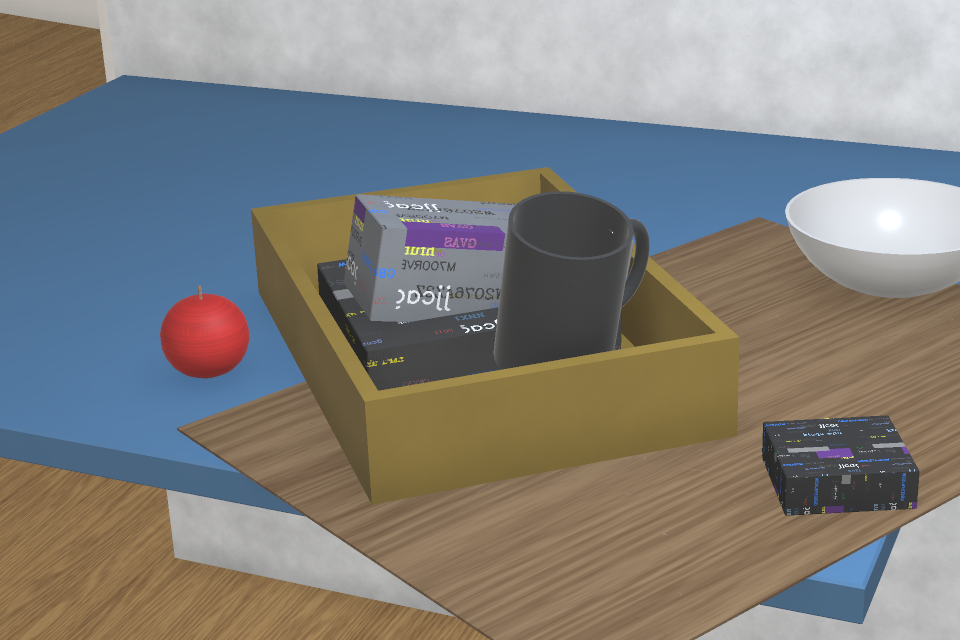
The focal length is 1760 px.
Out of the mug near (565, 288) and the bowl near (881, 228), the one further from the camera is the bowl.
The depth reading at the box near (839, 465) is 1.11 m.
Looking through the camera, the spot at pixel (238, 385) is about 1.32 m away.
